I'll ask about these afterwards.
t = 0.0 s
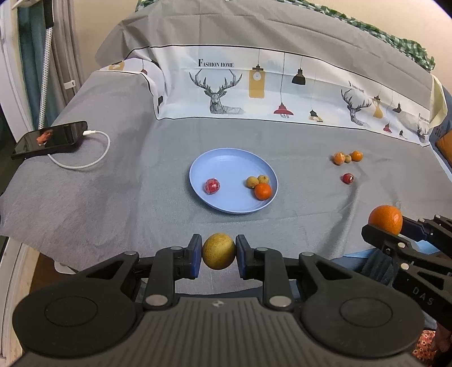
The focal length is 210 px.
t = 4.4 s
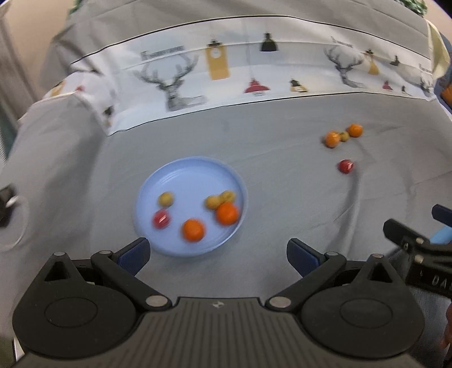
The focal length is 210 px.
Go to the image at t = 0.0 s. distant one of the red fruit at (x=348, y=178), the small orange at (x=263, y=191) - The red fruit.
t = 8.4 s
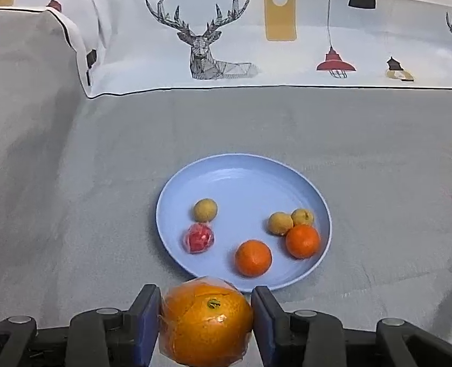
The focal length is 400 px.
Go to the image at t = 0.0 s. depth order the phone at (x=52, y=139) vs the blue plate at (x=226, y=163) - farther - The blue plate.
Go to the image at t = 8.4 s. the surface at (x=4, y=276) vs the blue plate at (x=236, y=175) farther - The blue plate at (x=236, y=175).
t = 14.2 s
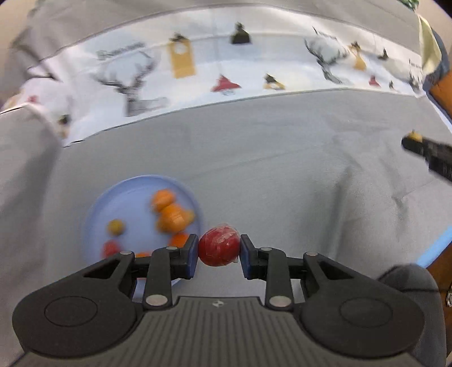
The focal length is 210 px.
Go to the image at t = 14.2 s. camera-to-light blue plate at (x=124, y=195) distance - 35 centimetres.
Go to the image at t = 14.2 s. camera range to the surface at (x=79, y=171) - 39 centimetres.
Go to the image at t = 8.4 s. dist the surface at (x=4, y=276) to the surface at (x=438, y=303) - 46 centimetres.
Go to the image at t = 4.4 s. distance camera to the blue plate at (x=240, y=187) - 38 centimetres.
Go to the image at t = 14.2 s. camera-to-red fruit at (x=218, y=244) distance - 13 centimetres.
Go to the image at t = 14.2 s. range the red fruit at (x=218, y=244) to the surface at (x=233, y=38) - 57 centimetres.
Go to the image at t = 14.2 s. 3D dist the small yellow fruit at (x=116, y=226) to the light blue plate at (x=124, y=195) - 7 centimetres.
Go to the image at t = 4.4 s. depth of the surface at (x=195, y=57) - 55 centimetres.
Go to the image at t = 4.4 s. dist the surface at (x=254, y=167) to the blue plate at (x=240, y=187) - 7 centimetres.
